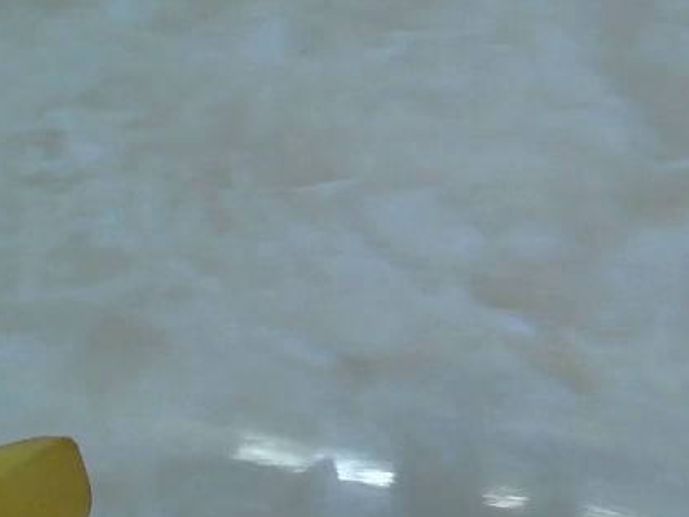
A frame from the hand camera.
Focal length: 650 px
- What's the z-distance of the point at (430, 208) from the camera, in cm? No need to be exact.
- About 23cm.
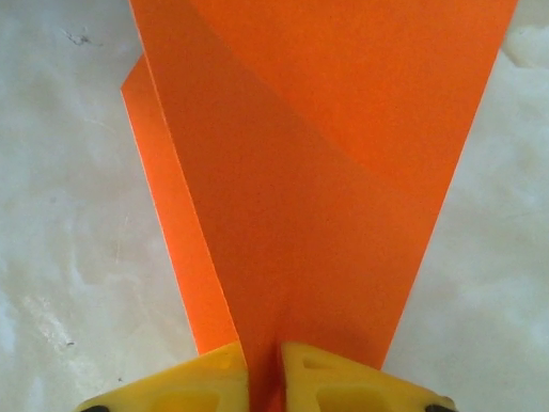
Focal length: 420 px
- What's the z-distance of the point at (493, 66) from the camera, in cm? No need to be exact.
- About 12cm.
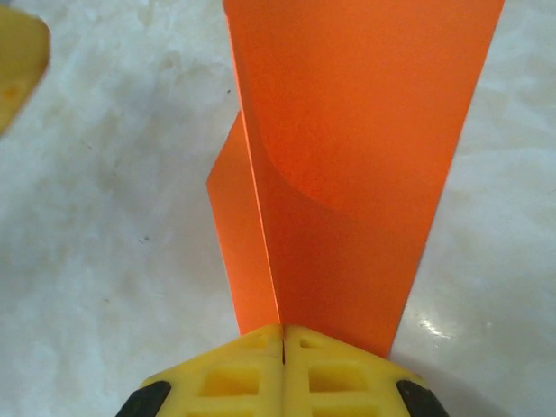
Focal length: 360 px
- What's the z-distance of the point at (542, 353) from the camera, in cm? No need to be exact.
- About 9cm.
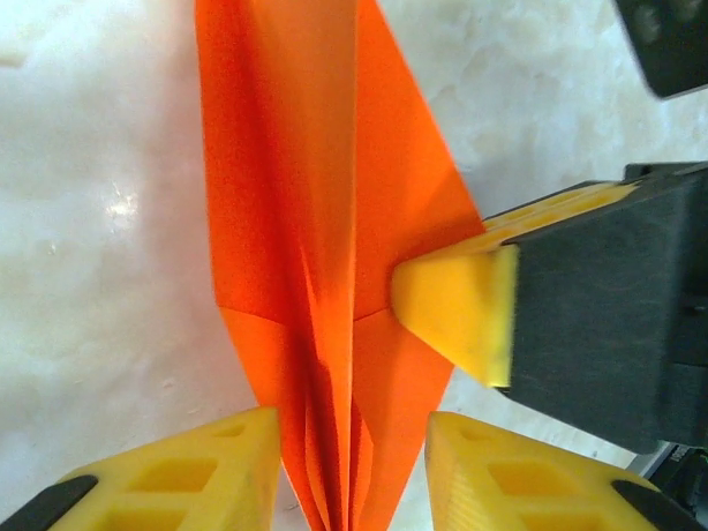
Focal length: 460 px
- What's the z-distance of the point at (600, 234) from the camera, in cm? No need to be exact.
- About 9cm.
